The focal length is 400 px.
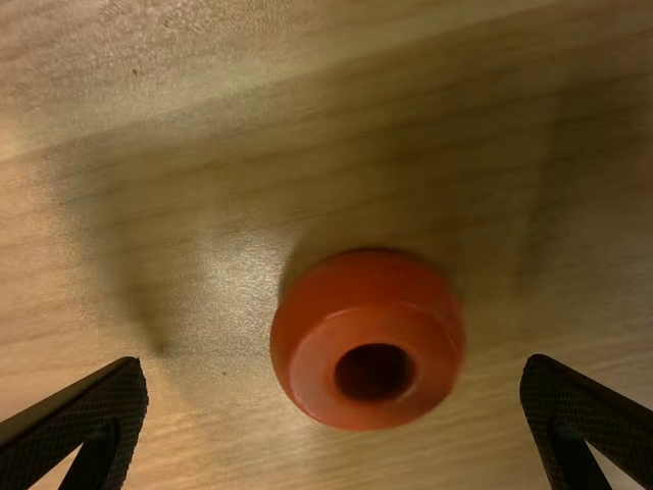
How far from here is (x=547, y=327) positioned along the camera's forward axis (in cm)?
10.6

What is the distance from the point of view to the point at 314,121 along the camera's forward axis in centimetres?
7.7

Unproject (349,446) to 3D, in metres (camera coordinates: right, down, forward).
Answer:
(0.006, 0.065, 0.126)

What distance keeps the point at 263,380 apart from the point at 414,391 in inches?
1.72

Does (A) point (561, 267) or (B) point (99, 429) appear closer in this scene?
(B) point (99, 429)

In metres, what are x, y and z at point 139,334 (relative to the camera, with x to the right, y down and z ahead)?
(-0.048, 0.023, 0.100)

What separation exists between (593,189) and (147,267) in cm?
10.1

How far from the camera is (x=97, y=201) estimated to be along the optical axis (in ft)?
0.271

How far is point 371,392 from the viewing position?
8.9cm

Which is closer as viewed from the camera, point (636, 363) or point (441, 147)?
point (441, 147)

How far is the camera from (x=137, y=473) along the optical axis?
0.127 metres

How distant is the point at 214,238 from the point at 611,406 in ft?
0.261

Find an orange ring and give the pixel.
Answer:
[317,353]

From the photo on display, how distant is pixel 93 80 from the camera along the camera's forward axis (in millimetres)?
72

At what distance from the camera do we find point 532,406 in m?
0.077

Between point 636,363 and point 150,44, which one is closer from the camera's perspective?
point 150,44

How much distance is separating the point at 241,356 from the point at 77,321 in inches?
1.62

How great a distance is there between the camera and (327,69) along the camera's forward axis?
2.86 inches
